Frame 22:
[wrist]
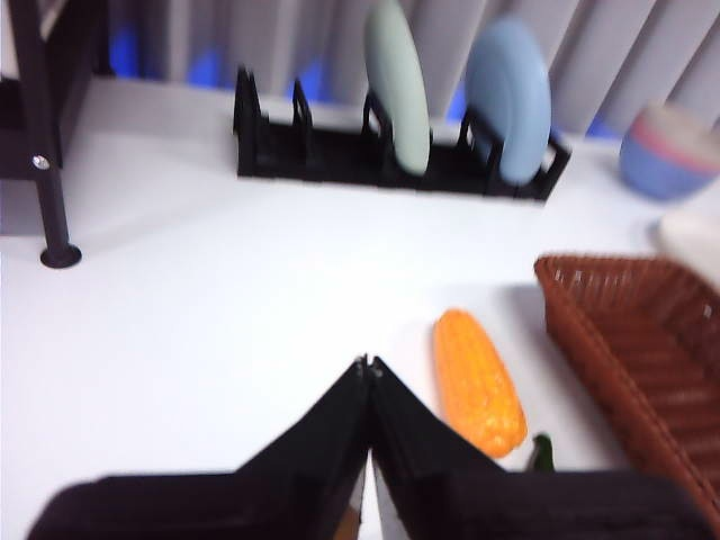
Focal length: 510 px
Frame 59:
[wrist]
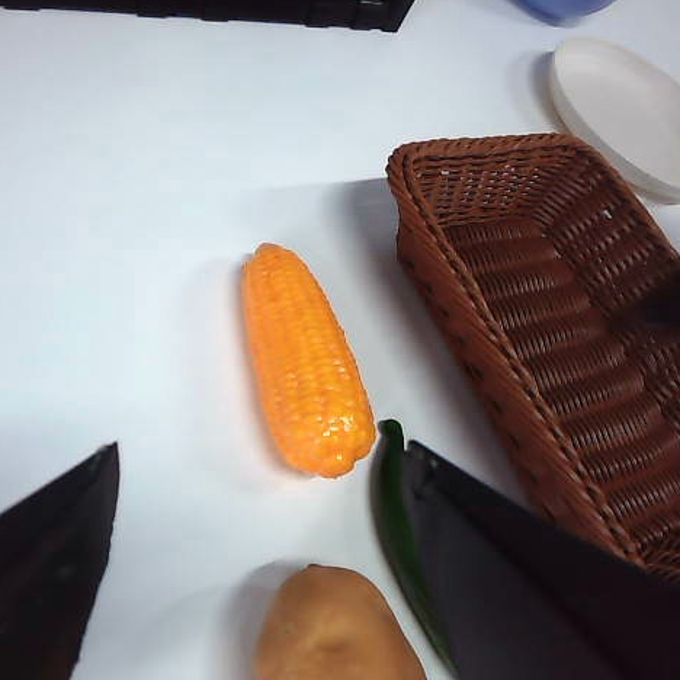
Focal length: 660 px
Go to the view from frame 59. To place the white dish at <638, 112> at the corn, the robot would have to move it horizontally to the left in the image.
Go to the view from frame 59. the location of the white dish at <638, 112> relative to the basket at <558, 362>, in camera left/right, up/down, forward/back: 18.6 centimeters to the right, 23.6 centimeters up and 24.1 centimeters forward
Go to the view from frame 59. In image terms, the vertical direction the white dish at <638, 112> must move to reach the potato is down.
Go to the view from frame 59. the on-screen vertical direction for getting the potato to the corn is up
